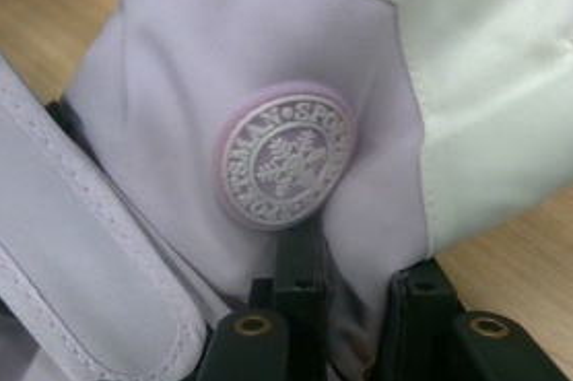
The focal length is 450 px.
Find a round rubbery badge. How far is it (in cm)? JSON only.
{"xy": [287, 145], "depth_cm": 7.3}
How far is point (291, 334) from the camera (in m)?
0.07
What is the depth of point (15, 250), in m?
0.07
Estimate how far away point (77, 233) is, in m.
0.07
